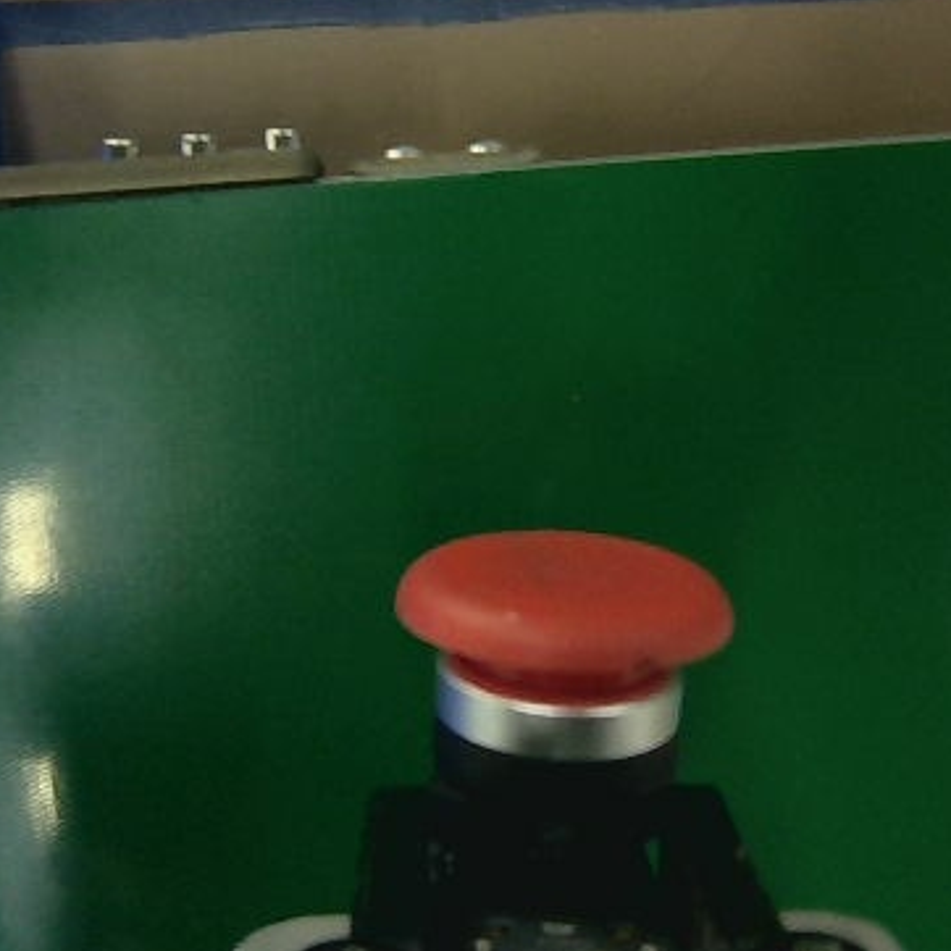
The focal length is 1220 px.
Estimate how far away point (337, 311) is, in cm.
19.9
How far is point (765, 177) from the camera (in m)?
0.20
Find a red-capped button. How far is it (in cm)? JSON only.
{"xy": [563, 618], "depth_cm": 14.7}
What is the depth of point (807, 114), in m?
0.26
